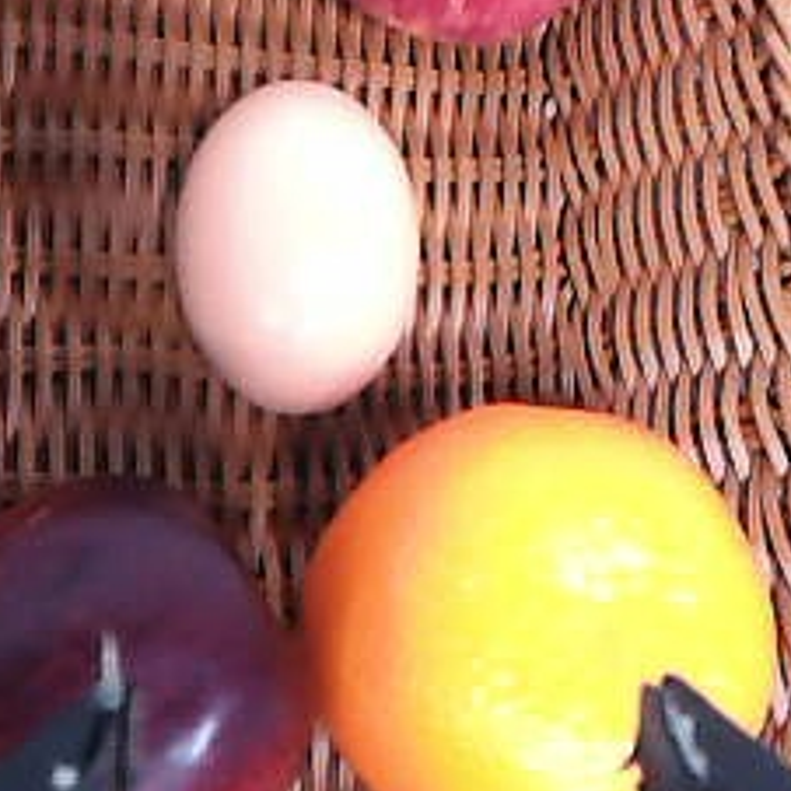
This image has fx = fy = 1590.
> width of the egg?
4.2cm.
